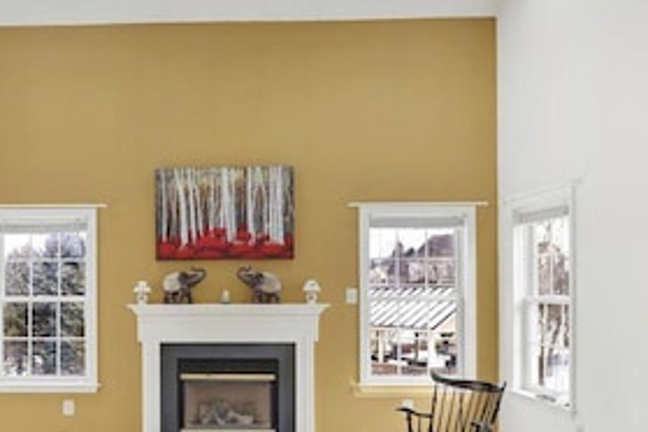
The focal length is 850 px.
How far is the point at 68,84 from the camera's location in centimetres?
683

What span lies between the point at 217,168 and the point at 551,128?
249 centimetres

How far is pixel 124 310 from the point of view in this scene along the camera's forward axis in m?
6.74

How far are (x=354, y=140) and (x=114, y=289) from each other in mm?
2290

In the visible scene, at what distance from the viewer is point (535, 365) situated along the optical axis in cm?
656

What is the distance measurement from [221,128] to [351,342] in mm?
2037

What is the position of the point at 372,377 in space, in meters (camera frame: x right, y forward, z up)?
(0.38, 6.97, -1.32)

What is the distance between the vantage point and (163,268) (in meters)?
6.80

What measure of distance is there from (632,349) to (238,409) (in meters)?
3.07

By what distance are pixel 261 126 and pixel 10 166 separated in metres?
2.08

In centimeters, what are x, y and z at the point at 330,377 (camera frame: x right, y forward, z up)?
(5, 691, -132)

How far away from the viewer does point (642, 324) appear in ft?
16.1

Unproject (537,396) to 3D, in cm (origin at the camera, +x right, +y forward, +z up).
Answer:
(151, 633, -131)

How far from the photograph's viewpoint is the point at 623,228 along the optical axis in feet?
16.9

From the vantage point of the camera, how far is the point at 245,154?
6961 millimetres

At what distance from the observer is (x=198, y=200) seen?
6811 millimetres

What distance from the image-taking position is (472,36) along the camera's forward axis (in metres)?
7.29

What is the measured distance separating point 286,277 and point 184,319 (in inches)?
35.7
